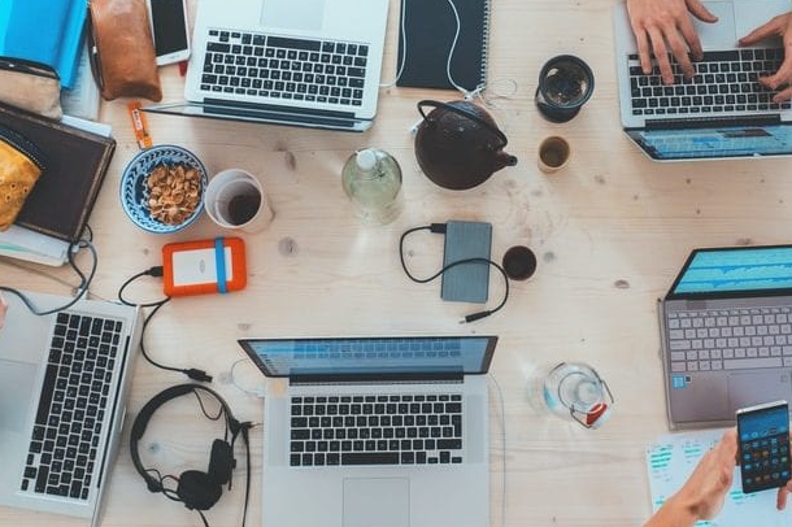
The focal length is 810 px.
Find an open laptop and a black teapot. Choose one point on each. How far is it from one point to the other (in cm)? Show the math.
Open laptop: at (374, 438), depth ≈ 127.0 cm
Black teapot: at (460, 144), depth ≈ 119.4 cm
Offset across the image ≈ 46.7 cm
Depth offset = 127.0 - 119.4 = 7.6 cm
Total distance = sqrt(offset across the image^2 + depth offset^2) = sqrt(46.7^2 + 7.6^2) = 47.3 cm
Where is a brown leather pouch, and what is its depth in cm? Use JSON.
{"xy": [122, 47], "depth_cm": 130.6}
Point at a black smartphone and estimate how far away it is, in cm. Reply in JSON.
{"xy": [764, 447], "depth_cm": 122.4}
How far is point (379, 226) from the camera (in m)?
1.347
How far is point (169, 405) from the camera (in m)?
1.295
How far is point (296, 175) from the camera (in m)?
1.356
